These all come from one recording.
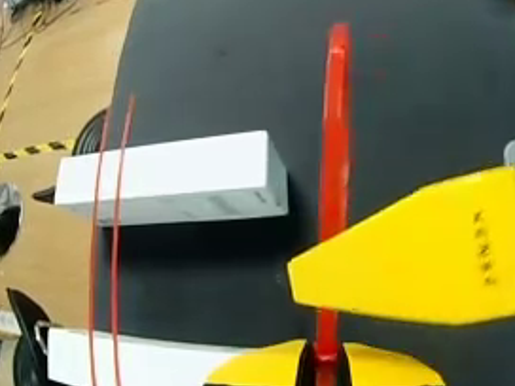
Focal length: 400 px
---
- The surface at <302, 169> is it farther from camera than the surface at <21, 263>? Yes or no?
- No.
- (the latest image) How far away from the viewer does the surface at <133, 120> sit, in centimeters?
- Approx. 61.1 centimetres.
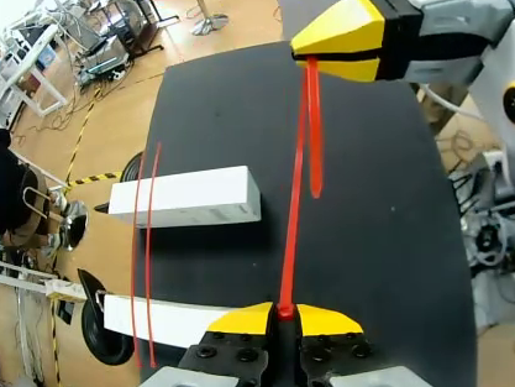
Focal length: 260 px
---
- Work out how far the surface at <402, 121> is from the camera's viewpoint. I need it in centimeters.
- Approx. 50.9 centimetres.
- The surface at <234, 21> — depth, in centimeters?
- Approx. 208.7 centimetres.
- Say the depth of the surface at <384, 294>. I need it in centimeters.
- Approx. 39.4 centimetres.
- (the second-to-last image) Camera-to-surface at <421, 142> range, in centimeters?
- Approx. 47.7 centimetres.
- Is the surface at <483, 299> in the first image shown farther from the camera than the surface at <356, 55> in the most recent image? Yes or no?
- No.
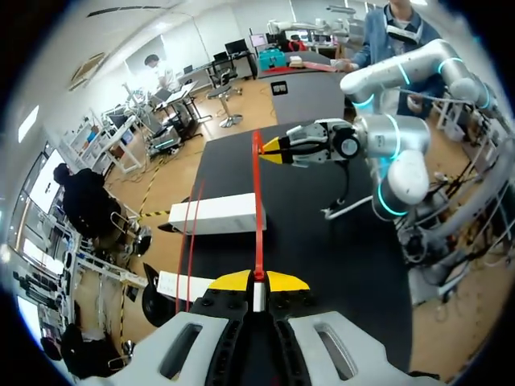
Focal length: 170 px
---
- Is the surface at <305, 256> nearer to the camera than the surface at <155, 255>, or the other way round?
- The surface at <305, 256>.
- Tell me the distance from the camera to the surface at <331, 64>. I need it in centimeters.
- Approx. 129.9 centimetres.
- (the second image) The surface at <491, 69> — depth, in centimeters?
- Approx. 9.9 centimetres.
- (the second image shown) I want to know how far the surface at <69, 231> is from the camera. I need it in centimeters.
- Approx. 154.5 centimetres.
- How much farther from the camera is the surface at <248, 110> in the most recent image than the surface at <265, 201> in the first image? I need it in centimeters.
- 211.2 centimetres.
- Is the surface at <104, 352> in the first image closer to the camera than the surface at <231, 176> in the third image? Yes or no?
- Yes.
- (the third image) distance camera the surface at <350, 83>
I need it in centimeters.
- Approx. 42.1 centimetres.
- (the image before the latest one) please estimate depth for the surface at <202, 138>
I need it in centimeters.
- Approx. 59.6 centimetres.
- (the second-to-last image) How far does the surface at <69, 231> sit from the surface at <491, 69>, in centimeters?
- Approx. 213.4 centimetres.
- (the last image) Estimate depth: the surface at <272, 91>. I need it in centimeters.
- Approx. 145.8 centimetres.
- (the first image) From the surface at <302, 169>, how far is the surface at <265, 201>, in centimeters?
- Approx. 9.0 centimetres.
